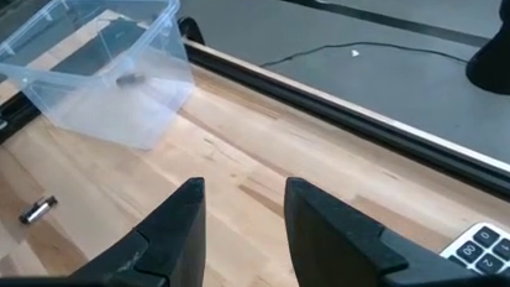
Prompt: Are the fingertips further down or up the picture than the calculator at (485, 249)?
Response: up

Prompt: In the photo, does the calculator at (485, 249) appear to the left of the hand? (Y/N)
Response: N

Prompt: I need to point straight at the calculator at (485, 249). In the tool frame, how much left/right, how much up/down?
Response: right by 9 in and down by 7 in

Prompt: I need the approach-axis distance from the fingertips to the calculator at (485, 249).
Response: 8 in

